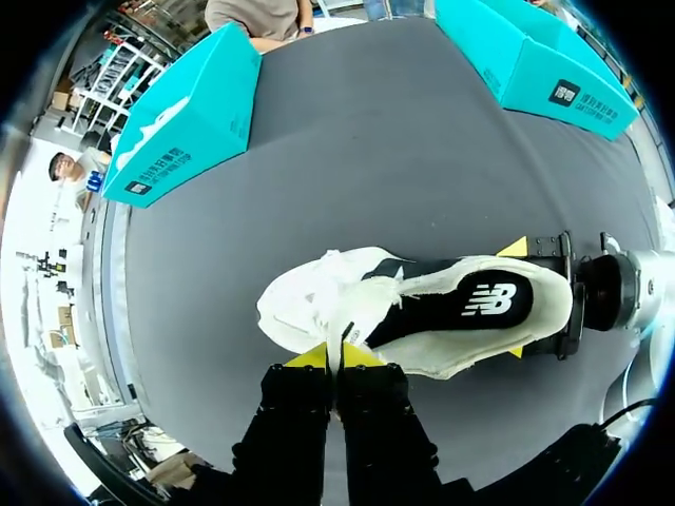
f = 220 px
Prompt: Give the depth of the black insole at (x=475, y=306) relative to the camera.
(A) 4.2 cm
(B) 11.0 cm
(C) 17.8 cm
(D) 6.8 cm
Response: C

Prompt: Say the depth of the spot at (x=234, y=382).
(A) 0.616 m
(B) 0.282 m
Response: B

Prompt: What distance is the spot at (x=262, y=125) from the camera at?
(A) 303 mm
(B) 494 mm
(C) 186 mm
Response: A

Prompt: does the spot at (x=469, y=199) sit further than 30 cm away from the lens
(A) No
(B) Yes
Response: A

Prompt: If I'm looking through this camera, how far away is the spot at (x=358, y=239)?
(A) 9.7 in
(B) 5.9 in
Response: A

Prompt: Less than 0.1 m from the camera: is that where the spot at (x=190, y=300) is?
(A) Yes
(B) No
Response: B

